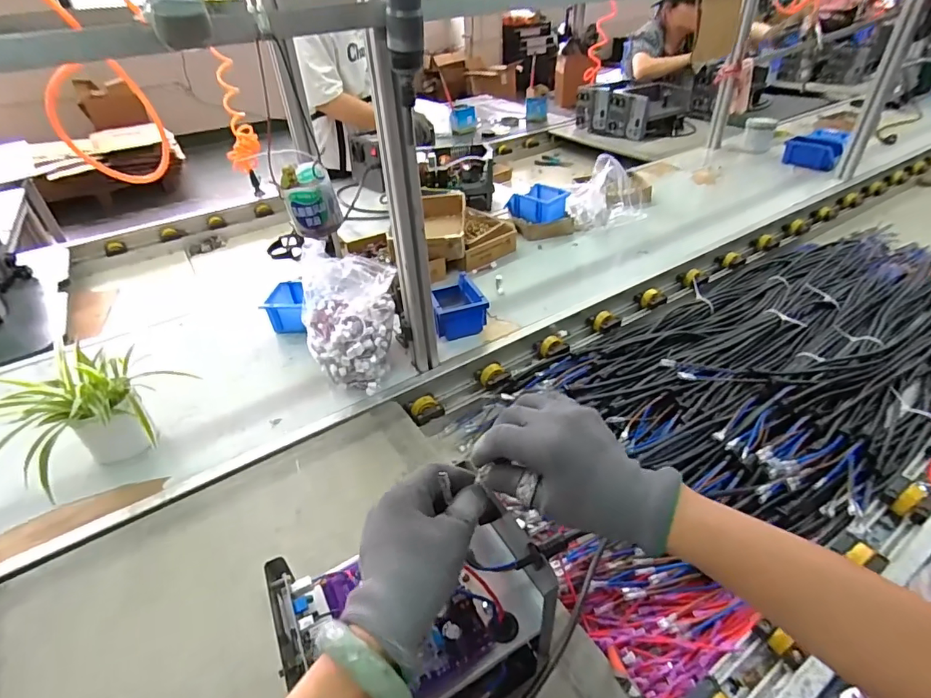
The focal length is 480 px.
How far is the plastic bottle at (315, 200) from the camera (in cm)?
59.7
